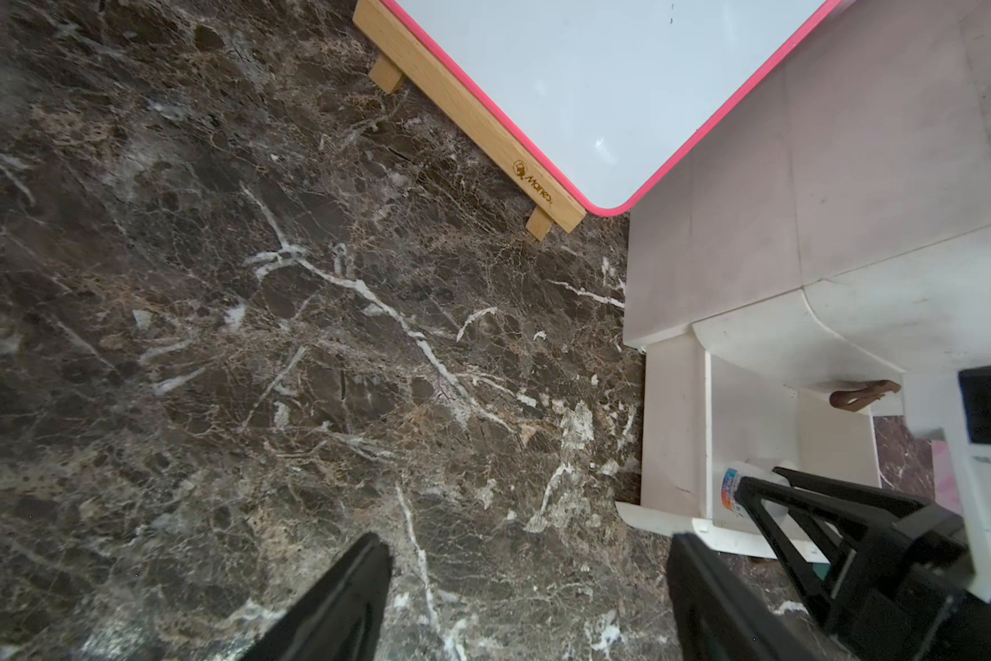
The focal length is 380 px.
Give the distance from the end effector fingertips to the wooden stand at pixel column 404, row 62.
1: 28.0 centimetres 2: 13.0 centimetres
Answer:
1
Left or right: where is the whiteboard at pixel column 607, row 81 relative to the jaws?
1: left 2: right
Answer:
2
Measure how far the whiteboard sits above or below the gripper's centerline in the wrist view.
1: 11.6 centimetres up 2: 11.6 centimetres down
Answer:
1
Tell me the along-axis distance from the gripper's tips to the whiteboard.
1: 22.5 centimetres 2: 33.6 centimetres
Answer:
1
